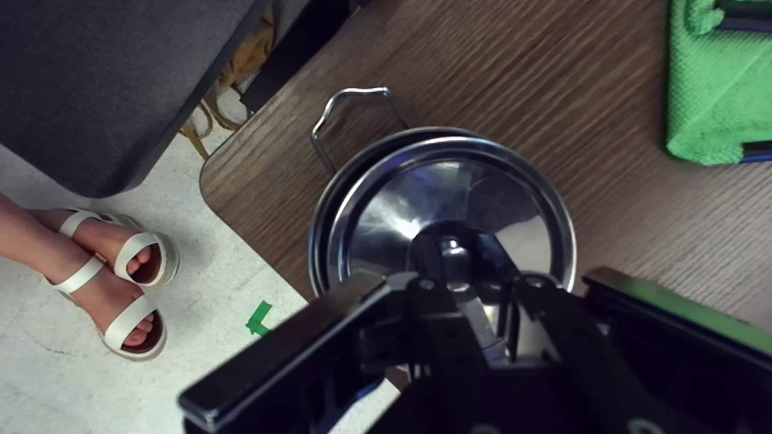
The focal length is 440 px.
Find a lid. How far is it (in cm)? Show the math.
Location: (451, 178)
Endpoints: (336, 212), (566, 214)
Span in pixels = sqrt((566 - 336)^2 + (214 - 212)^2) = 230 px
True span: about 9.4 cm
Distance from the camera = focal length * true span / span in pixels = 440 * 9.4 / 230 = 18.0 cm
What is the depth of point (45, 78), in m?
0.17
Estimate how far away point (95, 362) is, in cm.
93.8
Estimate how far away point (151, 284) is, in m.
0.80
